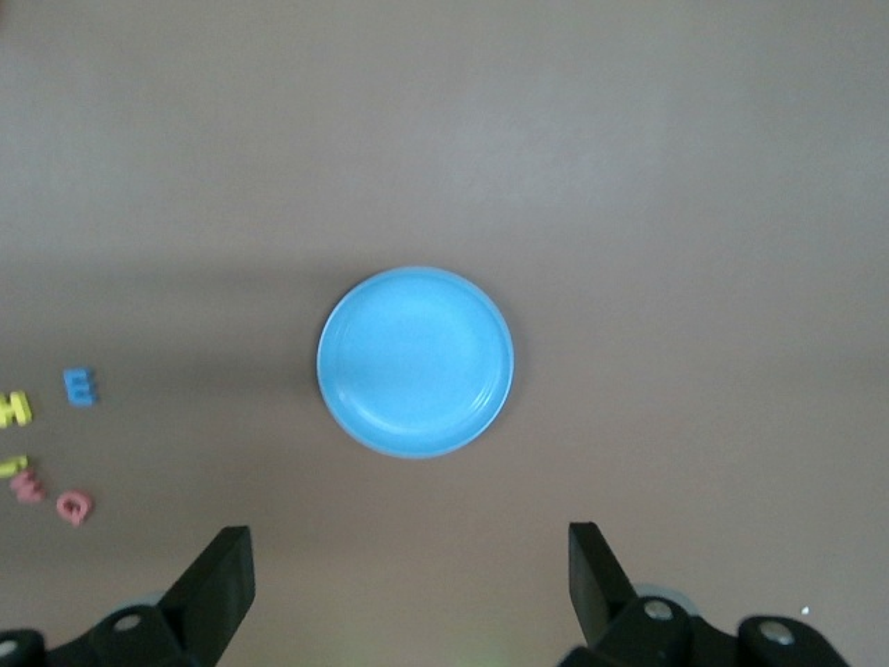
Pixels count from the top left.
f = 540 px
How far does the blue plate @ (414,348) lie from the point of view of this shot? 22.0 in.
